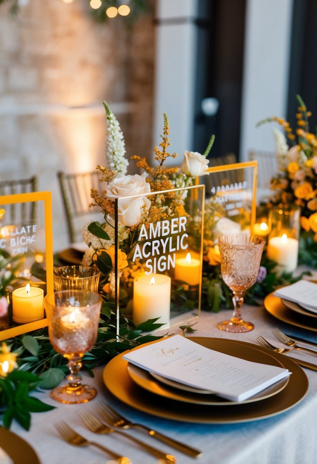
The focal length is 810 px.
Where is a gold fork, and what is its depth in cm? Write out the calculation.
Location: (128, 424)
Opposite edges: (96, 408), (200, 455)
Size in pixels = sqrt((200 - 96)^2 + (455 - 408)^2) = 114 px
True size: about 16.9 cm
Depth = focal length * true size / size in pixels = 810 * 16.9 / 114 = 120.1 cm
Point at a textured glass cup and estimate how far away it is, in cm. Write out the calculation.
Location: (73, 337)
Opposite edges: (73, 290), (73, 402)
Size in pixels = 402 - 290 = 112 px
True size: about 17.2 cm
Depth = focal length * true size / size in pixels = 810 * 17.2 / 112 = 124.4 cm
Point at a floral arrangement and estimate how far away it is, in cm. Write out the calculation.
Location: (136, 205)
Opposite edges: (101, 291), (166, 116)
Size in pixels = sqrt((166 - 101)^2 + (291 - 116)^2) = 187 px
True size: about 35.1 cm
Depth = focal length * true size / size in pixels = 810 * 35.1 / 187 = 152.0 cm
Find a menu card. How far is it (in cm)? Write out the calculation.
Location: (205, 368)
Opposite edges: (124, 354), (288, 375)
Size in pixels = sqrt((288 - 124)^2 + (375 - 354)^2) = 165 px
True size: about 26.4 cm
Depth = focal length * true size / size in pixels = 810 * 26.4 / 165 = 129.6 cm
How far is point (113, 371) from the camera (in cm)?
131.6
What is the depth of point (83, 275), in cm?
144.5
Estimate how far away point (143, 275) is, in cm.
152.1
